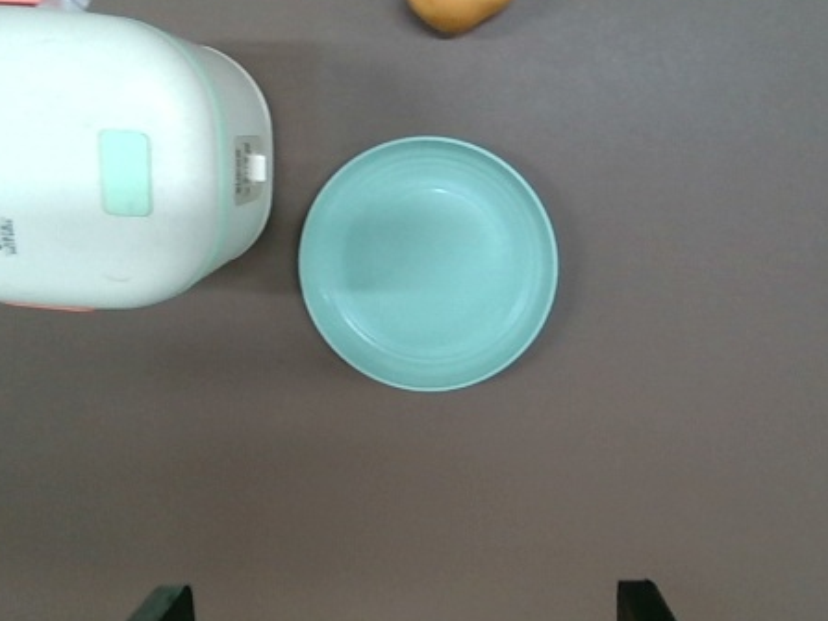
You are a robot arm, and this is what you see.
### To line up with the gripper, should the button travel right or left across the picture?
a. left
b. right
b. right

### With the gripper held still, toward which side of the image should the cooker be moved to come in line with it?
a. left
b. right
b. right

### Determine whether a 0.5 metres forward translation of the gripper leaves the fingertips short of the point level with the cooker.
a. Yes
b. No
b. No

